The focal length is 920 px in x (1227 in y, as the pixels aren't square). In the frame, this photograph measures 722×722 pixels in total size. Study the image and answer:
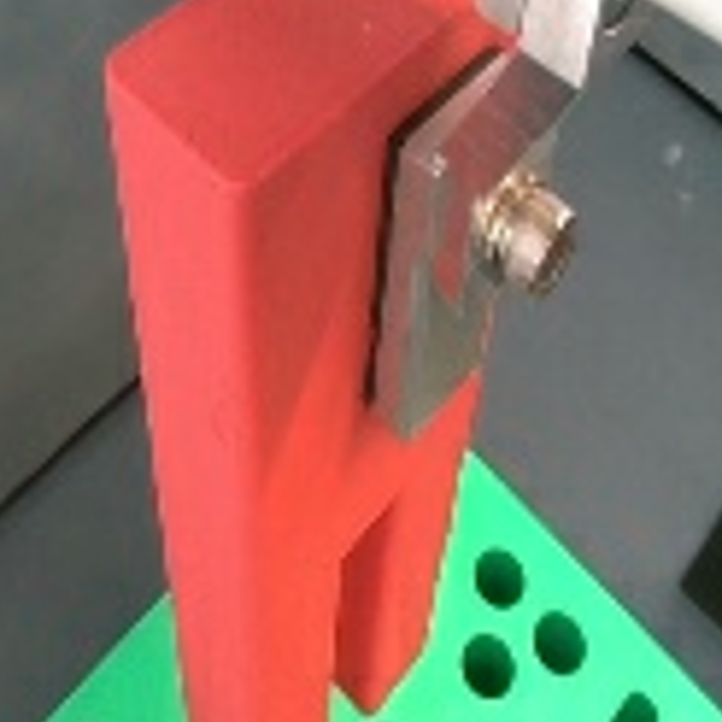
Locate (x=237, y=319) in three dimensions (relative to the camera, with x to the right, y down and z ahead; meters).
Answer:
(-0.016, -0.004, 0.117)

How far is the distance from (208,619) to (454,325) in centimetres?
6.3

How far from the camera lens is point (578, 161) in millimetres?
583

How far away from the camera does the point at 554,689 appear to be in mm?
365

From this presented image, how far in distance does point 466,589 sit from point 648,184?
278 mm

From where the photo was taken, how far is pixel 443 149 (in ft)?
0.388

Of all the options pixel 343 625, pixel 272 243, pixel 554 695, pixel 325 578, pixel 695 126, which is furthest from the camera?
pixel 695 126

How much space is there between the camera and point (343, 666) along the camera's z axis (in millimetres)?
233

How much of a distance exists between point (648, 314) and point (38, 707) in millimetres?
358

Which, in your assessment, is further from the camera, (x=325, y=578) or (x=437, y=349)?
(x=325, y=578)

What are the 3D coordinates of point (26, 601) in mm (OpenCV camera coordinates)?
(-157, 84, 414)

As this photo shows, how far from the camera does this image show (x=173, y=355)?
0.134 m

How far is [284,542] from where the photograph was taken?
0.494ft

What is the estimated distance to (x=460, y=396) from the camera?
17.8 centimetres

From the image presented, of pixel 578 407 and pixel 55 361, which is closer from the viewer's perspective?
pixel 55 361

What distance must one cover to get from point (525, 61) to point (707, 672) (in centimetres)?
36.2

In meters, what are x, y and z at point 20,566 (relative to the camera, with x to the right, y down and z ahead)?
(-0.162, 0.073, 0.422)

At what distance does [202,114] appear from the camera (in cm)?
11.2

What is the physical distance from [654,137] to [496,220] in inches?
20.14

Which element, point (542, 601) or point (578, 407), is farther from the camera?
point (578, 407)

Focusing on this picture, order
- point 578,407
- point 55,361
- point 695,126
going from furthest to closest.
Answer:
point 695,126 > point 578,407 > point 55,361

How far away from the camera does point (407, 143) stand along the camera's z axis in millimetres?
121
